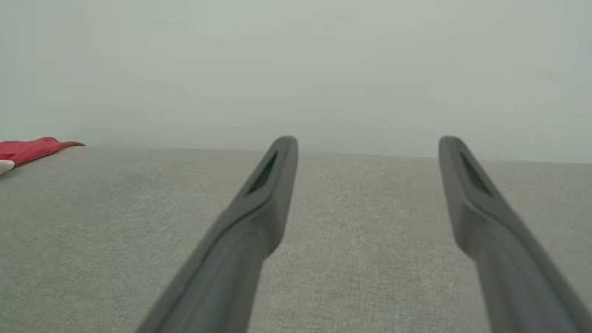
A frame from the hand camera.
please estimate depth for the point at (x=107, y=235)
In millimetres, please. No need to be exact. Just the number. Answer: 371
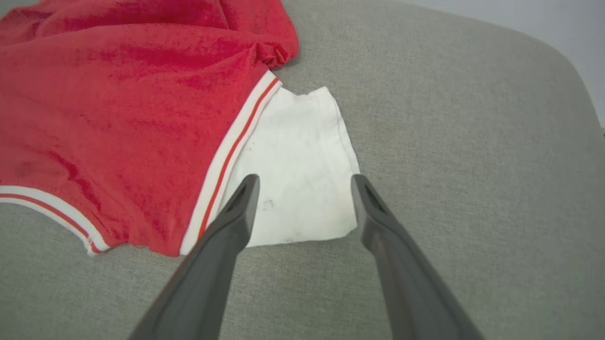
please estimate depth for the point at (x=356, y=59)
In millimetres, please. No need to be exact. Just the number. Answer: 242
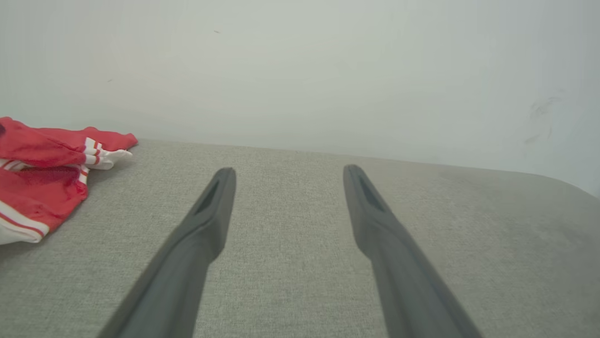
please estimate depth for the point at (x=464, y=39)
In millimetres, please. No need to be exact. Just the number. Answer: 579
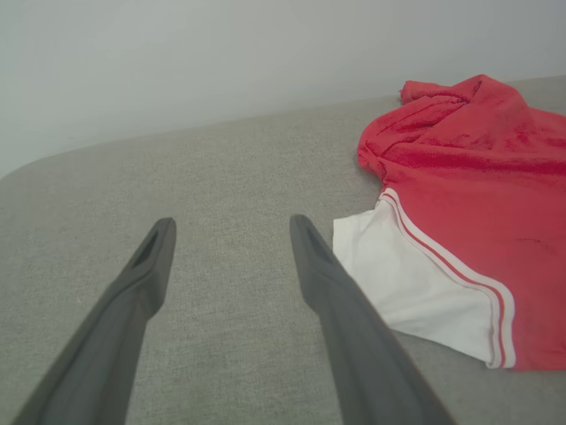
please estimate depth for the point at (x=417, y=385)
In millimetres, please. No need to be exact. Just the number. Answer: 57
